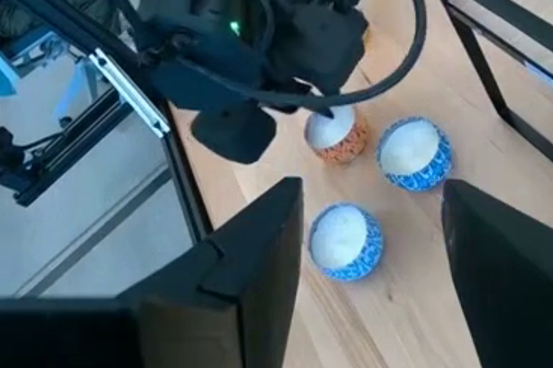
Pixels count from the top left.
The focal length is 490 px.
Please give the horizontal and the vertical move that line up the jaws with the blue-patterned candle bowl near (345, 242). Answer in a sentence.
Move 0.0 centimeters to the left and 18.3 centimeters down to align with the blue-patterned candle bowl near (345, 242).
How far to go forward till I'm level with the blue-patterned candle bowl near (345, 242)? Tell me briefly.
24.6 centimeters more.
